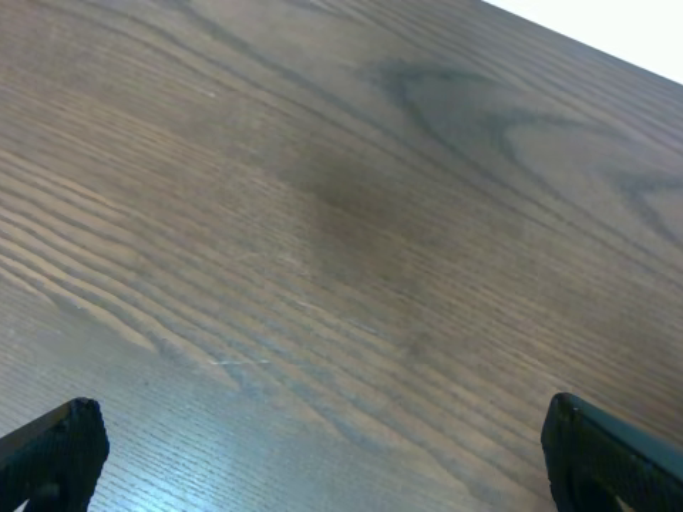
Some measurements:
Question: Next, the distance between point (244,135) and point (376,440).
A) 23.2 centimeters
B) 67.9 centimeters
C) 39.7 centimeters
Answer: A) 23.2 centimeters

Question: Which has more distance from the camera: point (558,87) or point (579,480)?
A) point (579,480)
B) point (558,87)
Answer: B) point (558,87)

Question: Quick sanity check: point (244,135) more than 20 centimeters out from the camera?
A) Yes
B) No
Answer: A) Yes

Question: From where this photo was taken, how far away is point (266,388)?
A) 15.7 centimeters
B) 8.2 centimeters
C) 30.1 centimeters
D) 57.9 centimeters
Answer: C) 30.1 centimeters

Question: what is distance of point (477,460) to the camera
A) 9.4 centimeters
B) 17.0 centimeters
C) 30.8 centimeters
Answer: C) 30.8 centimeters

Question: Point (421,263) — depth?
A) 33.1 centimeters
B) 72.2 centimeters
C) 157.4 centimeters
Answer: A) 33.1 centimeters

